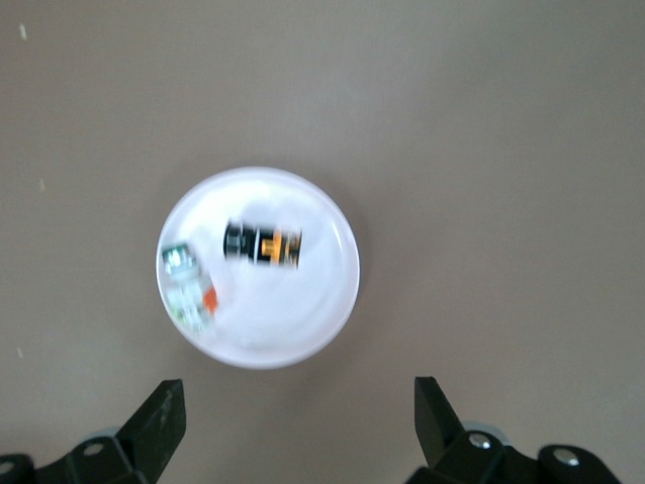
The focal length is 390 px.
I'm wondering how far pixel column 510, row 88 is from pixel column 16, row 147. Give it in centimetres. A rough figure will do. Best guess: 45 centimetres.
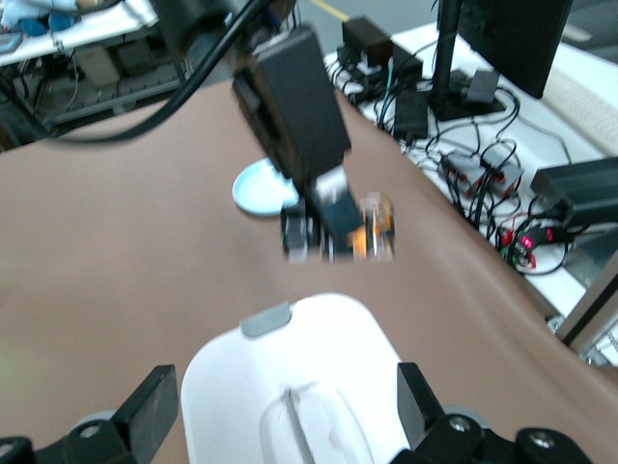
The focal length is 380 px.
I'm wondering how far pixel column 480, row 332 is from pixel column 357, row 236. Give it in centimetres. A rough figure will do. Best guess: 38 centimetres.
